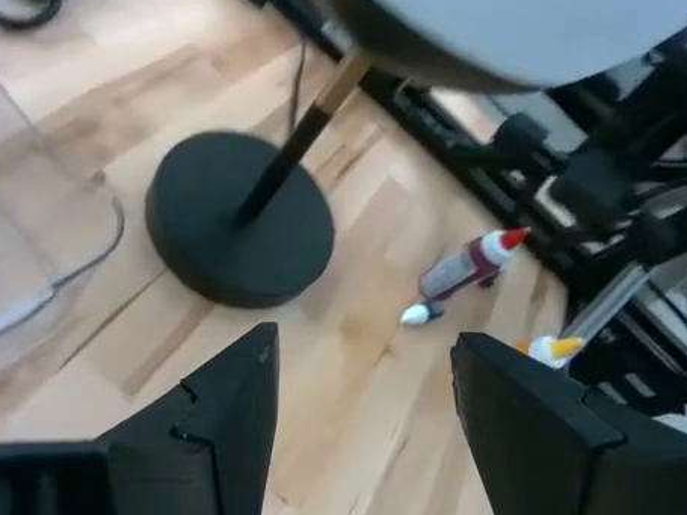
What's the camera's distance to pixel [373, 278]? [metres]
approx. 0.457 metres

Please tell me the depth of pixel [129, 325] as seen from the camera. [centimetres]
approx. 31.7 centimetres

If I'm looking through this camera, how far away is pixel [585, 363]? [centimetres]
approx. 69.0 centimetres

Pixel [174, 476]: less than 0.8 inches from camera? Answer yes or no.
no

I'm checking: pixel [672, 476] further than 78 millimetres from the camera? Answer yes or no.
no

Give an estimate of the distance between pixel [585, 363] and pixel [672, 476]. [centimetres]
approx. 71.9 centimetres

